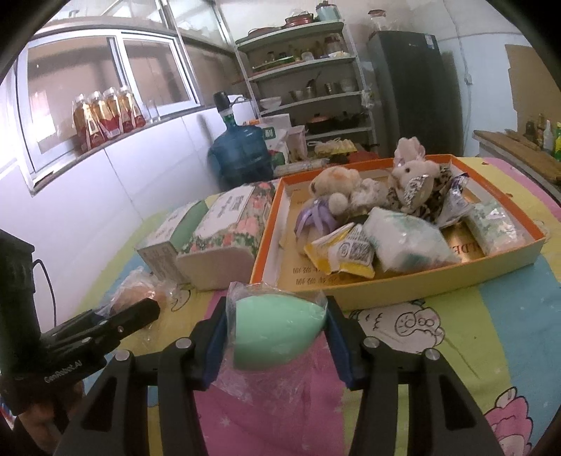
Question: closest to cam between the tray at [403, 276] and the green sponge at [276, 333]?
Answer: the green sponge

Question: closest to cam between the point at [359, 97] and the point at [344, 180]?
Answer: the point at [344, 180]

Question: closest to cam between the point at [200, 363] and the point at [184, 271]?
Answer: the point at [200, 363]

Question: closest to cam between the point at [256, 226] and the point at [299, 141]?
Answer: the point at [256, 226]

